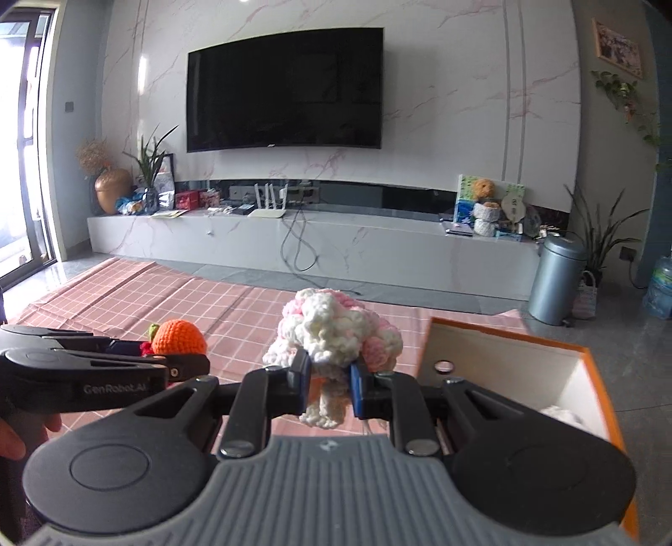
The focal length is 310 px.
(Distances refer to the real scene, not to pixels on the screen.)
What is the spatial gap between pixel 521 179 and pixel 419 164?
23.73 inches

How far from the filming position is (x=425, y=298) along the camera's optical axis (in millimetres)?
1532

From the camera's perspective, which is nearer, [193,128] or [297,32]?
[297,32]

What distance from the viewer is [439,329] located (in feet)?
1.126

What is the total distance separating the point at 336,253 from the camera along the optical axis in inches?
64.40

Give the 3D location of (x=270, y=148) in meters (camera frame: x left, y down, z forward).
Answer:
(0.362, -0.797, 1.736)

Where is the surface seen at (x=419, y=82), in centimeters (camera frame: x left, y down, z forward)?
(-47.6, -107.3, 139.9)

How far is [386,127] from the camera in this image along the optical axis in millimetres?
1547

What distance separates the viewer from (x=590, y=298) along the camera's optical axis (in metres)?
1.263

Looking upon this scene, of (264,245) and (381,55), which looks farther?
(264,245)

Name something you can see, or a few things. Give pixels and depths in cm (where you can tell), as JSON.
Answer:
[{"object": "grey bin", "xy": [555, 279], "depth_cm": 121.1}, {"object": "marble TV bench", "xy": [336, 240], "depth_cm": 160.5}, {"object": "orange box", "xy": [605, 395]}]

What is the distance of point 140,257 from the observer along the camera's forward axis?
196.6 cm

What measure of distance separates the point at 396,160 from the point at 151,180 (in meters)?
1.606

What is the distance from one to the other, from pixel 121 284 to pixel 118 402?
71.3cm

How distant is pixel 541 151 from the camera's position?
54.00 inches

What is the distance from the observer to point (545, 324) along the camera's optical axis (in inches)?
50.90

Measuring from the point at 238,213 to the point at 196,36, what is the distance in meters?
1.332

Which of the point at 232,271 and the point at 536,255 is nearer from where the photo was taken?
the point at 536,255
